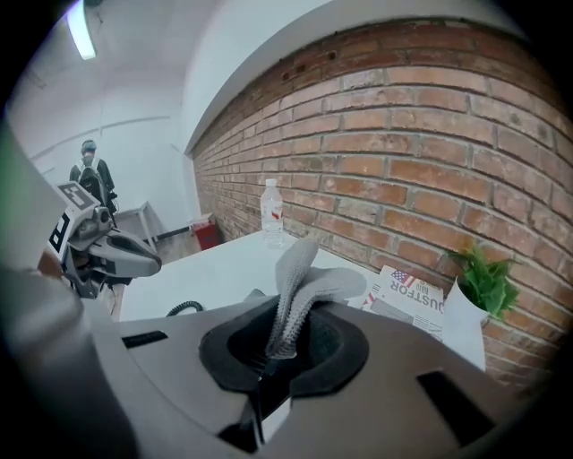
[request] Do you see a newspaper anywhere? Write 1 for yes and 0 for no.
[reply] 1
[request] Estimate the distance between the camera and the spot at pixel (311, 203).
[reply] Roughly 0.441 meters.
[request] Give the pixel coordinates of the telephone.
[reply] No telephone visible.
